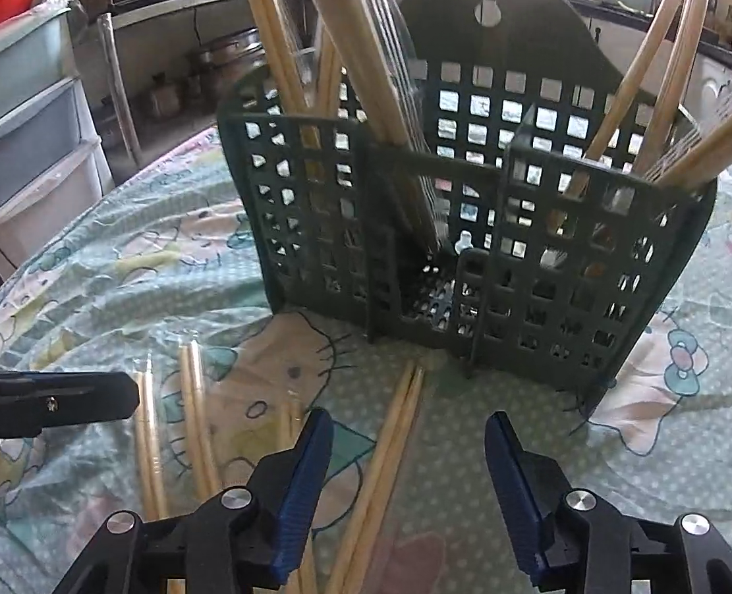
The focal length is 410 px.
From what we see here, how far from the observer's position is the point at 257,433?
0.162 meters

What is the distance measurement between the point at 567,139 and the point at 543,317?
82 millimetres

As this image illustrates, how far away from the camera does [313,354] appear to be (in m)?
0.190

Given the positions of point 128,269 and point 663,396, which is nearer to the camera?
point 663,396

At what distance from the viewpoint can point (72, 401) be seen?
0.111 meters

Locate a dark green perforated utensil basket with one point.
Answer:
(465, 232)

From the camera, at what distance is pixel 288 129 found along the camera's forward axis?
13.8cm

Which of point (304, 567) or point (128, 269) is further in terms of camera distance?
point (128, 269)

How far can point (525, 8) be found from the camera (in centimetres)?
12.7

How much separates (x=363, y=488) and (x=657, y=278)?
0.421 ft

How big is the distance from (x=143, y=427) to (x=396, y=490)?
12.0 cm

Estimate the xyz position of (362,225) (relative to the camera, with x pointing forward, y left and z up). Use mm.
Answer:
(152, 1, 27)

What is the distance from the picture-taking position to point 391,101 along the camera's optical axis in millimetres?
108

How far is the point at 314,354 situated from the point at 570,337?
0.115m

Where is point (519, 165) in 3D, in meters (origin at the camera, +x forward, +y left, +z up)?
(0.108, -0.044, 0.039)

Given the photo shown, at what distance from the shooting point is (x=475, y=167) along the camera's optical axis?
0.116 meters

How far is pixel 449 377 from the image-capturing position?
6.90 inches

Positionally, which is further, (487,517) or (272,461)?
(487,517)
